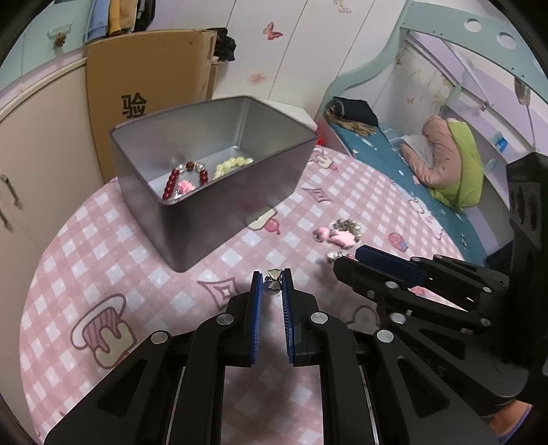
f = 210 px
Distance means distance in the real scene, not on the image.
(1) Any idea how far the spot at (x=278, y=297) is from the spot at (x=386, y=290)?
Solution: 2.9 inches
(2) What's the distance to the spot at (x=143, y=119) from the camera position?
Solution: 4.7 inches
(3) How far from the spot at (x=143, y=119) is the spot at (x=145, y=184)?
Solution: 3.0 inches
